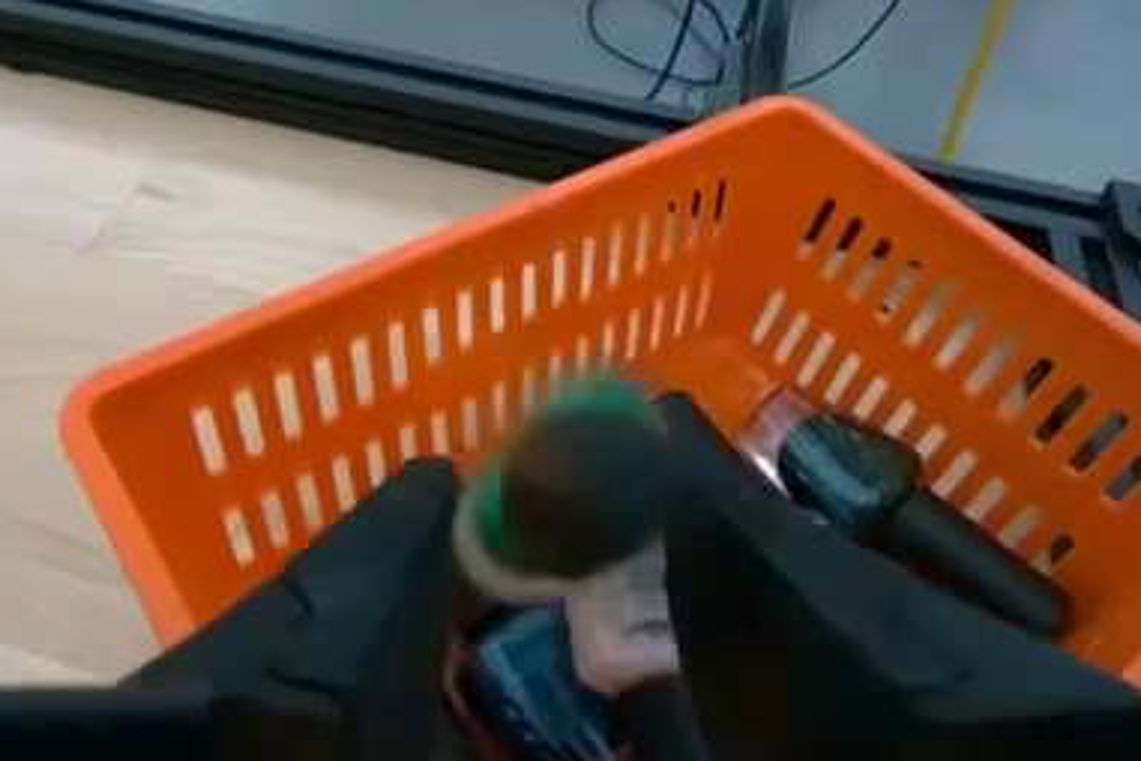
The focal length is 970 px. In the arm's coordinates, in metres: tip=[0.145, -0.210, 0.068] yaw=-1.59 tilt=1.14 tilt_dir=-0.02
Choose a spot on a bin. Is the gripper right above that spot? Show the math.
Bin: pixel (857, 486)
Where the gripper would land: (526, 681)
Error right in the picture: about 0.064 m
Error up in the picture: about 0.041 m
Picture right, in the arm's axes = (cos(yaw), sin(yaw)) = (cos(-1.59), sin(-1.59)) = (-0.019, -1.000)
Picture up, in the arm's axes = (-sin(yaw), cos(yaw)) = (1.000, -0.019)
Move = error right * picture right + error up * picture up = 0.064 * (-0.019, -1.000) + 0.041 * (1.000, -0.019) = (0.040, -0.065) m
New position = tip + move = (0.145, -0.210) + (0.040, -0.065) = (0.185, -0.275) m
Length of the move = sqrt(0.040^2 + (-0.065)^2) = 0.076 m
Lined up (within 0.02 m)? 0.076 >= 0.02, so no
